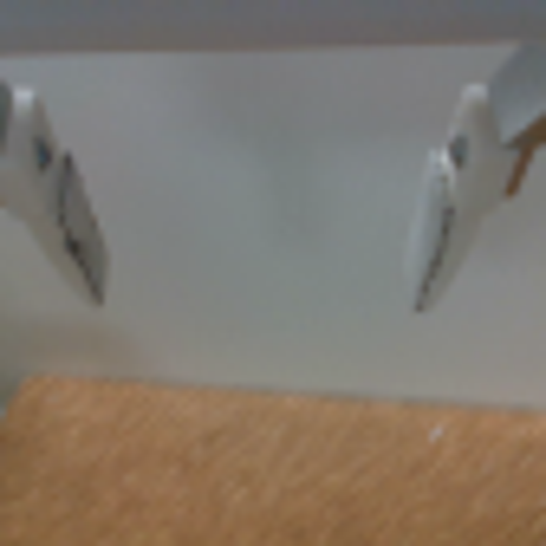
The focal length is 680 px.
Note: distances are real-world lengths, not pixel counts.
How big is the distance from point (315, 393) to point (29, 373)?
7.22 inches

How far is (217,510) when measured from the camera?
348 mm

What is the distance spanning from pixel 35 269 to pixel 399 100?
0.220 metres

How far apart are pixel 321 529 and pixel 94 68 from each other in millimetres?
238

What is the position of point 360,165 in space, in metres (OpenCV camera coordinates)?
(0.036, -0.048, 0.300)

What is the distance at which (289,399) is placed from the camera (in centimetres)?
39.9

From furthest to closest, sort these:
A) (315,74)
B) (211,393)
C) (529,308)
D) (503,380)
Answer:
(211,393) → (503,380) → (529,308) → (315,74)

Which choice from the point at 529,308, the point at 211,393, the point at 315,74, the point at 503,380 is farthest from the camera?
the point at 211,393

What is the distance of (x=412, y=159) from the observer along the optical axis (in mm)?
293

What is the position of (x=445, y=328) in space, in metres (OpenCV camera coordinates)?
(0.085, 0.028, 0.352)

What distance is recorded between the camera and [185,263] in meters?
0.355

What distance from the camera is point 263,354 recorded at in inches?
15.30

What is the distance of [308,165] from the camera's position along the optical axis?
0.305 metres

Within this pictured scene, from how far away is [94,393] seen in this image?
419 millimetres

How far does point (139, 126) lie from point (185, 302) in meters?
0.107

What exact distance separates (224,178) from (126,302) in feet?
0.352

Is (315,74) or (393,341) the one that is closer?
(315,74)

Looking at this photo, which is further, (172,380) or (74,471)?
(172,380)

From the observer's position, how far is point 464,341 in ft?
1.166

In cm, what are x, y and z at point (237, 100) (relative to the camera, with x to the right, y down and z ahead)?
(-1.8, -7.4, 29.0)

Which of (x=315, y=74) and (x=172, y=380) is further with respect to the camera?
(x=172, y=380)

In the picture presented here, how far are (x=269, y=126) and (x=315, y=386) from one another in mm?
167

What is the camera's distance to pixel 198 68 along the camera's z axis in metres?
0.284
